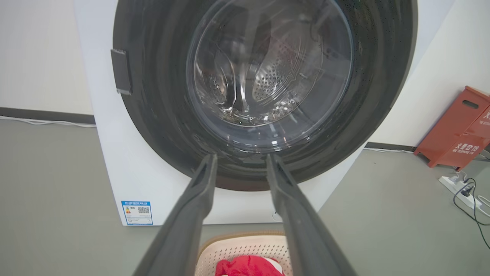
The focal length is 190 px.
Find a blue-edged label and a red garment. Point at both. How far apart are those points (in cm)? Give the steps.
Blue-edged label: pixel (136, 209), depth ≈ 46.8 cm
Red garment: pixel (247, 265), depth ≈ 41.0 cm
Offset across the image ≈ 30.2 cm
Depth offset = 46.8 − 41.0 = 5.8 cm
Total distance = √(offset across the image² + depth offset²) = √(30.2² + 5.8²) = 30.8 cm
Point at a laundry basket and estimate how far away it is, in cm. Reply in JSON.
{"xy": [262, 243], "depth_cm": 42.7}
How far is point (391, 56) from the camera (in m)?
0.297
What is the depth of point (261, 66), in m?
0.349
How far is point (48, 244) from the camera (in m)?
0.445
